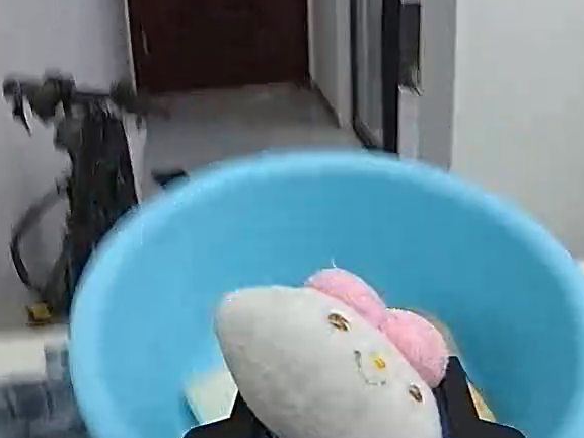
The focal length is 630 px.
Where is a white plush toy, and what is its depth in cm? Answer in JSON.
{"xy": [339, 372], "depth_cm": 9.2}
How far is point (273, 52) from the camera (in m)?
4.193
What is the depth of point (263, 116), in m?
3.762
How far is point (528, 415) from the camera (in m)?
0.362
